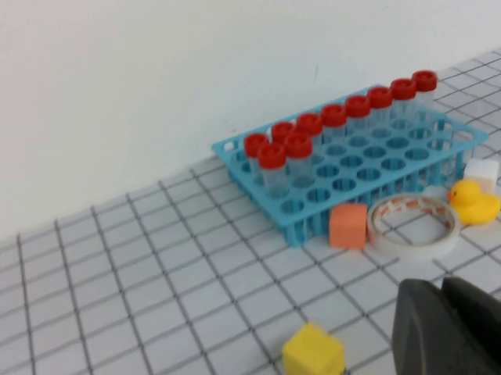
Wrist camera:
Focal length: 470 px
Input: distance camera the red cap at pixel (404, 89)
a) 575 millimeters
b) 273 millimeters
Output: a
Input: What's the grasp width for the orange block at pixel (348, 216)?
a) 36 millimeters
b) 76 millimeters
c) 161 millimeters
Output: a
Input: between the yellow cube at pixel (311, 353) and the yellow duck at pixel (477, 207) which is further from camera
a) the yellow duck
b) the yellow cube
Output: a
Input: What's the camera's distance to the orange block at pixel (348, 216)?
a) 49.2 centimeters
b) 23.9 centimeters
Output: a
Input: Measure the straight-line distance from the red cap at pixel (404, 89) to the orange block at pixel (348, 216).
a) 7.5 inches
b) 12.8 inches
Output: a
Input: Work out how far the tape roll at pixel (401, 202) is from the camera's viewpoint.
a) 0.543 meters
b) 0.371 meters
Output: a
